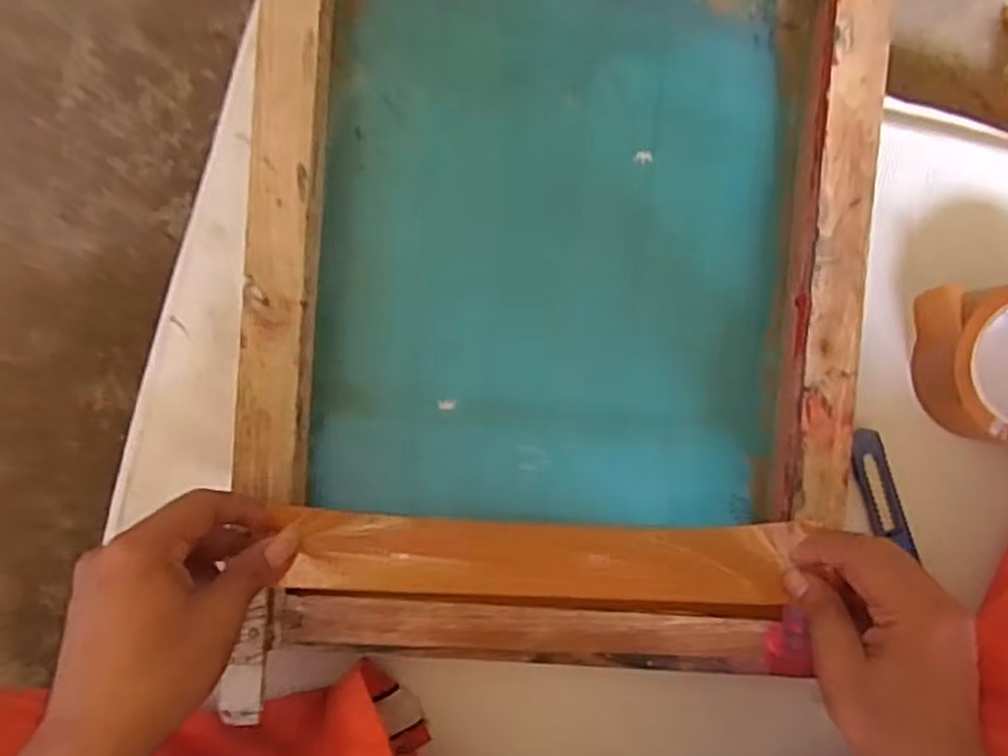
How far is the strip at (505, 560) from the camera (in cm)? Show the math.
Opposite edges: (297, 556), (782, 573)
Physical span: about 29.4 cm
Apparent span = sqrt((782 - 297)^2 + (573 - 556)^2) = 485 px
Focal length: about 750 px
Depth = focal length * physical span / apparent span = 750 * 29.4 / 485 = 45.5 cm
